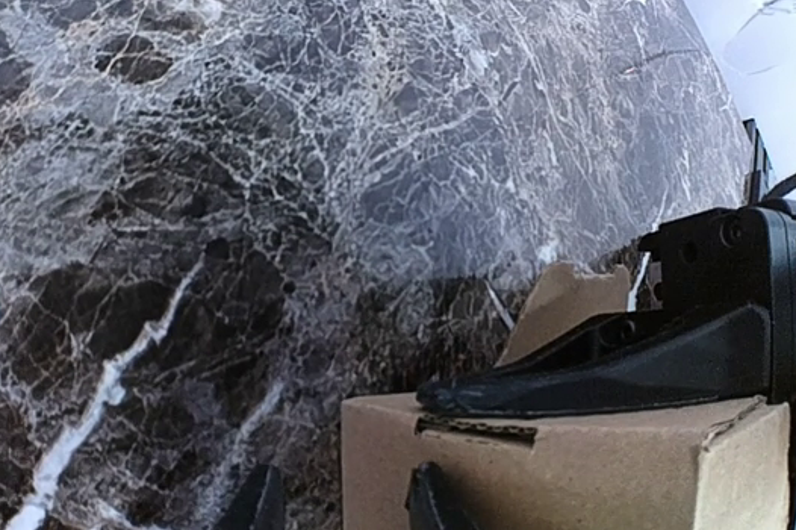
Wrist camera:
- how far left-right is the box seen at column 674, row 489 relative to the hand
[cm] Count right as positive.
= 4.3
